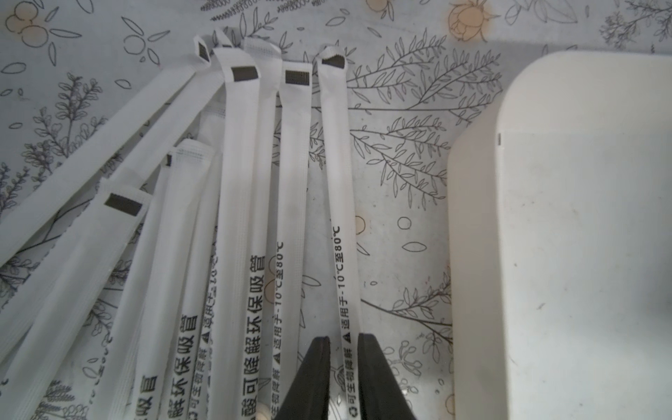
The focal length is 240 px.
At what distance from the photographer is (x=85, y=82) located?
3.70 inches

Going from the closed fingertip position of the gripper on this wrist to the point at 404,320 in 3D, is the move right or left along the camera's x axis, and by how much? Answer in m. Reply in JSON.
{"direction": "right", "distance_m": 0.029}

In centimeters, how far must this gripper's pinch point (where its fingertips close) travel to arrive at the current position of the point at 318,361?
2.0

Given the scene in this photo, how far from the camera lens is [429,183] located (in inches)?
4.29

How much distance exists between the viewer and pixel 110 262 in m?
0.091

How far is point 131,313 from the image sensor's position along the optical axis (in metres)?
0.092

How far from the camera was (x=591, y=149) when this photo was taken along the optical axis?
11.2 centimetres

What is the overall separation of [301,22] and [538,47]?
0.379 feet

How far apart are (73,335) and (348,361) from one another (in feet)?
0.352

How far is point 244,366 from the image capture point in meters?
0.095

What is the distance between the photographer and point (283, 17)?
10.3cm

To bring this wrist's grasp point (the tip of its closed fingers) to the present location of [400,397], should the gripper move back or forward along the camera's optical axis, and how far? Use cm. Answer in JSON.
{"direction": "back", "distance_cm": 3.2}

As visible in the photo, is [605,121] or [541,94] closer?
[541,94]

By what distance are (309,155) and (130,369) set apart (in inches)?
4.18

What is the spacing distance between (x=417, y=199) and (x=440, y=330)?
0.057m

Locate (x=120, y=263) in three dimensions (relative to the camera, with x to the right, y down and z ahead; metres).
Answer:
(-0.087, 0.019, 0.094)

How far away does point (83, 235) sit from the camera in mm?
90

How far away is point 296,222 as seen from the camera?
0.332 ft

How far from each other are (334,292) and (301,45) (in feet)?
0.335

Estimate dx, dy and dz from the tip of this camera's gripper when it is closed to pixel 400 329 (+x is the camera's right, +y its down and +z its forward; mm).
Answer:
(27, -1, 10)

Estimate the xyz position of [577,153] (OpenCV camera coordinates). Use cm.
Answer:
(11.2, -2.6, 11.1)

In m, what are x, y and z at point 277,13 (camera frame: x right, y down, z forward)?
(-0.027, -0.081, 0.103)

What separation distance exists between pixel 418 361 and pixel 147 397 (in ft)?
0.360
